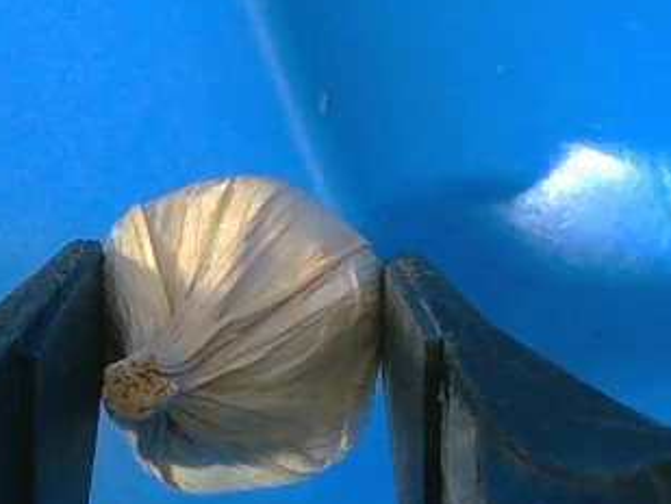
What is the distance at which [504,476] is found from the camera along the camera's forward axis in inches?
2.65

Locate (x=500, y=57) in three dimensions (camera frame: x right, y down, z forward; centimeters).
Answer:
(3.0, -3.5, 17.0)

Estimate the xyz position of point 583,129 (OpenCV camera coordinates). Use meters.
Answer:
(0.044, -0.022, 0.169)

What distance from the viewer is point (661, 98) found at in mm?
160

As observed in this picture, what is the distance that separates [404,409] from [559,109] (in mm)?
74

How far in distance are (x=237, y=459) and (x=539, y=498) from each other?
0.252 ft

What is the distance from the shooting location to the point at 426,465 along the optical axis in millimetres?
103

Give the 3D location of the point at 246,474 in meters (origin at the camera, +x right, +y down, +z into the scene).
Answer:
(-0.012, 0.030, 0.131)

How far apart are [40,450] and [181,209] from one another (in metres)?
0.042

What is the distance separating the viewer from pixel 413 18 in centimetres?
17.4

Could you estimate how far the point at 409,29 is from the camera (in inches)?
6.88

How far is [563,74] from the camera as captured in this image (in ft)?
0.544

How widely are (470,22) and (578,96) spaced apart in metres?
0.023

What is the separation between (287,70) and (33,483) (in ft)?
0.364

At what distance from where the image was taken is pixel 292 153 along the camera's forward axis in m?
0.193

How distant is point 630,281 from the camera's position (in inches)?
7.02

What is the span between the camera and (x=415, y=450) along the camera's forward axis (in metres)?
0.111
